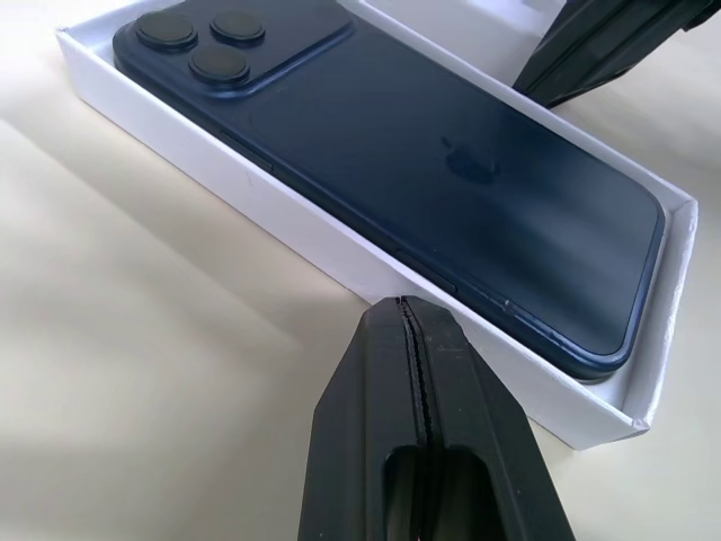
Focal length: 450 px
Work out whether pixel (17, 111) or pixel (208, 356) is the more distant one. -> Pixel (17, 111).
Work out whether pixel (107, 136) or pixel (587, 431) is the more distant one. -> Pixel (107, 136).
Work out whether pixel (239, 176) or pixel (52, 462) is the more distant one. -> Pixel (239, 176).
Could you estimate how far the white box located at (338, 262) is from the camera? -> 4.2 inches.
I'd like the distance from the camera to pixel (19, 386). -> 3.4 inches.
